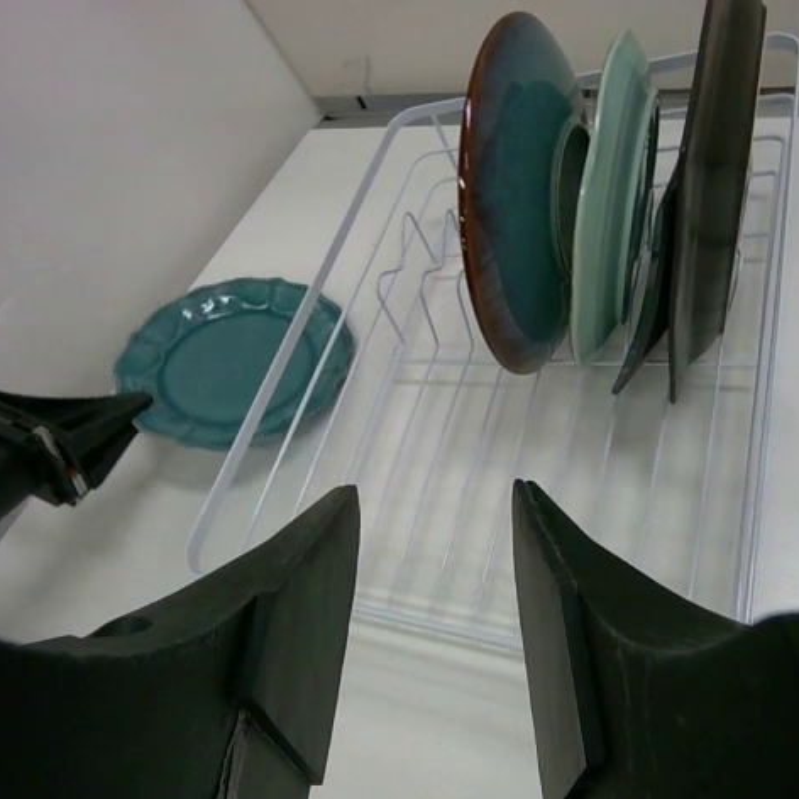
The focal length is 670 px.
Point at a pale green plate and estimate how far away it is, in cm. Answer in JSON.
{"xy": [611, 193], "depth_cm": 32.7}
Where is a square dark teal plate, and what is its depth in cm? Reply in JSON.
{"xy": [647, 322], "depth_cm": 33.2}
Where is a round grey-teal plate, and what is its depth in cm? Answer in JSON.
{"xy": [520, 187], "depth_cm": 34.6}
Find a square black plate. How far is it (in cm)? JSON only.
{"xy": [711, 170], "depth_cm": 27.5}
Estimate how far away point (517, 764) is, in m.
0.362
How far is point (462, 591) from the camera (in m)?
0.430
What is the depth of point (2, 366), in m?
0.663
